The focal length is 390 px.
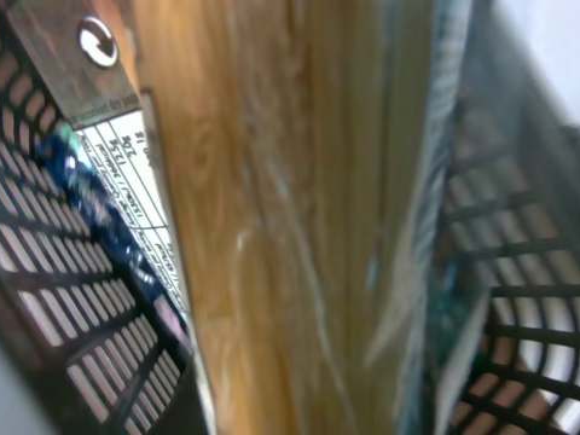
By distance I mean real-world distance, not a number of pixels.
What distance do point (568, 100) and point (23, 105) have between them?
0.43 meters

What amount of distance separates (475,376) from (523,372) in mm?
38

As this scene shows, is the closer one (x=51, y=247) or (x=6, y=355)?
(x=6, y=355)

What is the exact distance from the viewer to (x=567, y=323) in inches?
9.90

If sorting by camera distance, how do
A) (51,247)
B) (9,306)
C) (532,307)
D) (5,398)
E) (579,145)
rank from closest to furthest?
(5,398) < (9,306) < (579,145) < (51,247) < (532,307)

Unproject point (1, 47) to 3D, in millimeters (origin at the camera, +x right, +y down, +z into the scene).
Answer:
(-186, -110, 261)

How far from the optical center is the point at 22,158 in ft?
0.91

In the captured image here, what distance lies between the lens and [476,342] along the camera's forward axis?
310 millimetres

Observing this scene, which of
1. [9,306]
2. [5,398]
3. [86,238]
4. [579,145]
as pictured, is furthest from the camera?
[86,238]

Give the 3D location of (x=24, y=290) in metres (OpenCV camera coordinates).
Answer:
(-0.125, 0.035, 0.191)

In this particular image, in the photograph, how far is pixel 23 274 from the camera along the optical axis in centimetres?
19.7

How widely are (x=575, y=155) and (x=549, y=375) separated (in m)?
0.15

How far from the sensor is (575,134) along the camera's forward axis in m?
0.22

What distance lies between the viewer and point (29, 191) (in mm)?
257

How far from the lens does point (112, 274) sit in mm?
308

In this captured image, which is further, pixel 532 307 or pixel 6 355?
pixel 532 307

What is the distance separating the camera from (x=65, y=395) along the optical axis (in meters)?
0.16

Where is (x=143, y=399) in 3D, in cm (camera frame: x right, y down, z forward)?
(-8.9, 11.0, 24.2)

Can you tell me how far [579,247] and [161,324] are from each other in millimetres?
309

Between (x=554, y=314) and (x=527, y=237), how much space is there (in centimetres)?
5.8

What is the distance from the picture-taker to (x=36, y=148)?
0.999 feet

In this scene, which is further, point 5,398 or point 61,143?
point 61,143

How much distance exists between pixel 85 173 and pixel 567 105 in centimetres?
40.7
